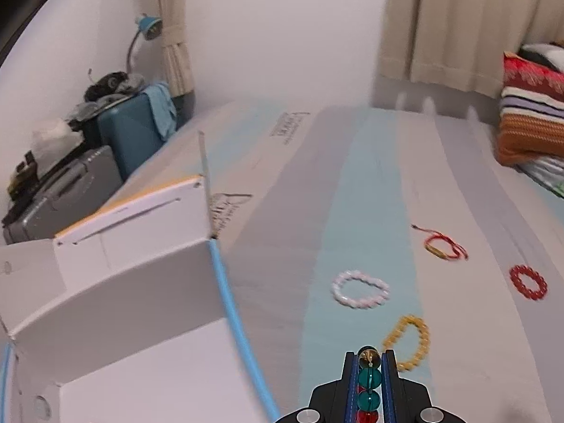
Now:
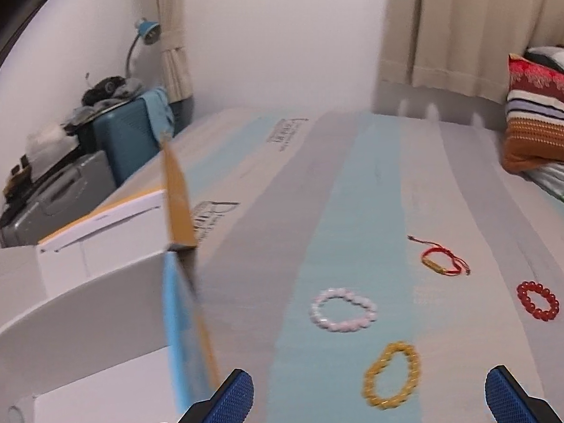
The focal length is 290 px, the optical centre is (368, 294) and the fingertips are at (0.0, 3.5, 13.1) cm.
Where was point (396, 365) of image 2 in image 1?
[409, 335]
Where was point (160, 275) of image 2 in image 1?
[210, 260]
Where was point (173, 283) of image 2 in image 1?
[222, 267]
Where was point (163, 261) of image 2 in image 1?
[209, 247]
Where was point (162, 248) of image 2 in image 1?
[203, 236]
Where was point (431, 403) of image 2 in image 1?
[439, 368]
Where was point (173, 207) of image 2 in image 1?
[208, 199]
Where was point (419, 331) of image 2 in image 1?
[426, 308]
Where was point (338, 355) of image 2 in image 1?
[359, 327]
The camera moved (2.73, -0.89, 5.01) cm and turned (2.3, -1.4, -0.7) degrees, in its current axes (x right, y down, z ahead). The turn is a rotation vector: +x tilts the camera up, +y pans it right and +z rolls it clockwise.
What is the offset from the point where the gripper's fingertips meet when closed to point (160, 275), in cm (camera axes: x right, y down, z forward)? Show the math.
In image 1: (210, 260)
Lens distortion: too large to triangulate
Depth ≈ 22.1 cm
Right of the camera ≈ -19.6 cm
Down from the camera ≈ -1.8 cm
Offset = (right, down, depth) − fingertips = (-19.6, -1.8, 22.1) − (0.0, 3.5, 13.1) = (-19.6, -5.3, 9.0) cm
Would the fingertips close on that exact spot? no
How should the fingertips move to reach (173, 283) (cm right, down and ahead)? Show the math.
In image 1: (222, 267)
Lens distortion: too large to triangulate
Depth ≈ 19.2 cm
Right of the camera ≈ -15.4 cm
Down from the camera ≈ -0.9 cm
Offset = (right, down, depth) − fingertips = (-15.4, -0.9, 19.2) − (0.0, 3.5, 13.1) = (-15.4, -4.4, 6.1) cm
Would the fingertips close on that exact spot? no
